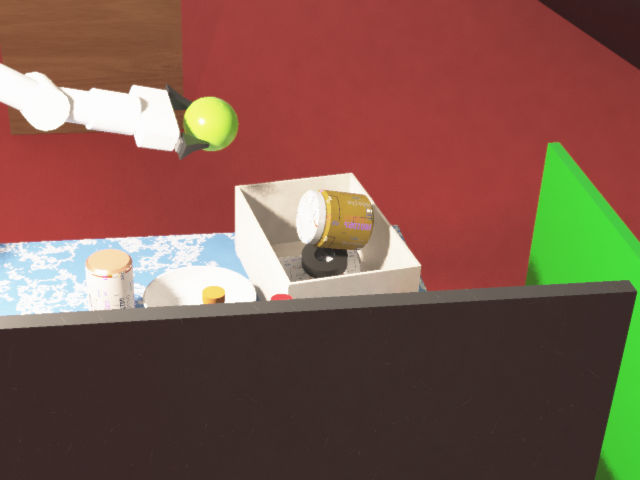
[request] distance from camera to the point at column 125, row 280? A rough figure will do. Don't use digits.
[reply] Five feet.
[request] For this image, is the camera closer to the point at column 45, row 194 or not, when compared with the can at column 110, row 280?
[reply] No.
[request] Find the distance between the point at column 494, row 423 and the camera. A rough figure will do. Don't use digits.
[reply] Three feet.
